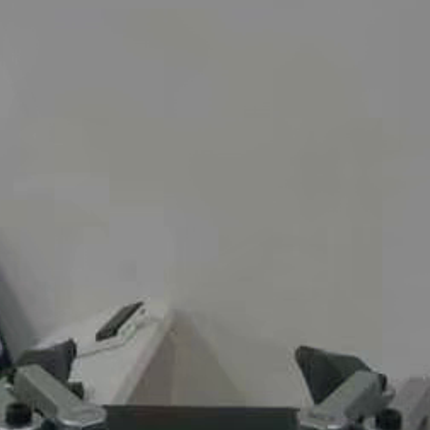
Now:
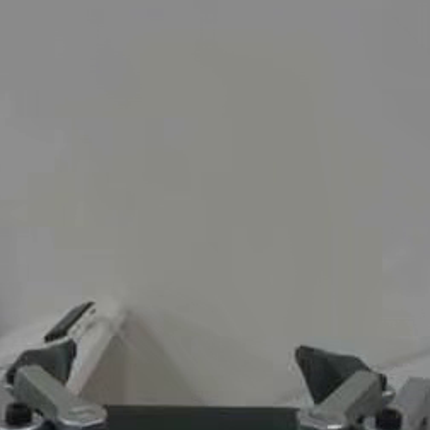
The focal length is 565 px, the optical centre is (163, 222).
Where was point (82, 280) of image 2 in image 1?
[134, 279]
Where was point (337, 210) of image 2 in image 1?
[394, 214]
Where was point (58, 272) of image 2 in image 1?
[108, 270]
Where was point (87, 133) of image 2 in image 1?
[141, 134]
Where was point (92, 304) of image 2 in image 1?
[142, 304]
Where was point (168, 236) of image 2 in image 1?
[219, 237]
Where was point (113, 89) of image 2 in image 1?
[167, 90]
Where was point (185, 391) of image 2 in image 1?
[232, 393]
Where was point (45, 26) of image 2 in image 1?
[101, 27]
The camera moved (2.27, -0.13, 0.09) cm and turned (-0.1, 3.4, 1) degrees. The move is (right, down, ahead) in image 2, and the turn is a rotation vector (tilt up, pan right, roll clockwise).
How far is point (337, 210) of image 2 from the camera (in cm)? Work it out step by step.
Same point in image 1: (394, 214)
Lens distortion: small
Corrected for the turn = (394, 214) rotated by (0.1, -3.4, -1) degrees = (356, 210)
Shift in x = 356 - 337 = 19 px
Pixels from centre = 356 - 163 = 193 px
Depth = (focal length * move right - pixels from centre * move ahead) / shift = (565 * 2.27 - 193 * 0.09) / 19 = (1282.55 - 17.37) / 19 = 1265.18 / 19 = 66.6 cm
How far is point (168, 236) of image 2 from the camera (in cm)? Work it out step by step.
Same point in image 1: (219, 237)
Lens distortion: small
Corrected for the turn = (219, 237) rotated by (0.1, -3.4, -1) degrees = (186, 235)
Shift in x = 186 - 168 = 18 px
Pixels from centre = 186 - 163 = 23 px
Depth = (focal length * move right - pixels from centre * move ahead) / shift = (565 * 2.27 - 23 * 0.09) / 18 = (1282.55 - 2.07) / 18 = 1280.48 / 18 = 71.1 cm
